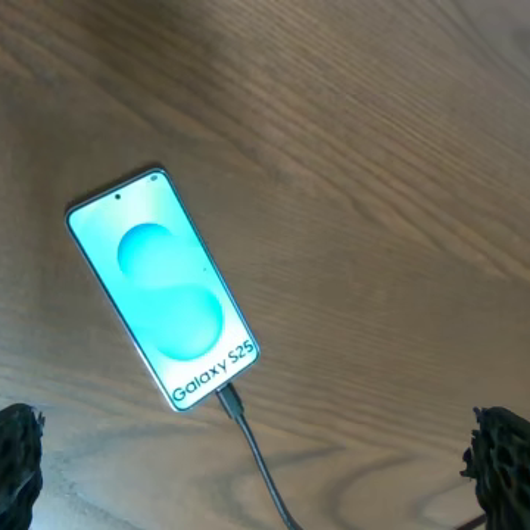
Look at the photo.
Input: Find the distance between the phone and the camera. I need it in millimetres. Format: JSON
Output: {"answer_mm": 293}
Input: Give your best guess for how wide the phone is. I need it in millimetres. Format: JSON
Output: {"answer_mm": 67}
Input: Measure longest side of the phone. I need it in millimetres. Format: JSON
Output: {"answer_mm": 144}
